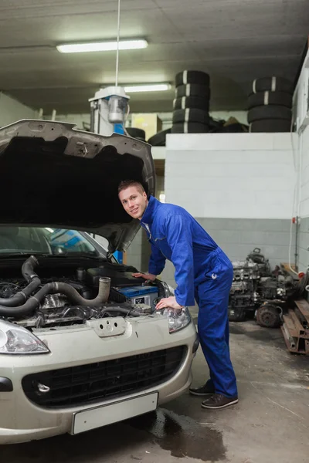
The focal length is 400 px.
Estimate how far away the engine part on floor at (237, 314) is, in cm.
543.0
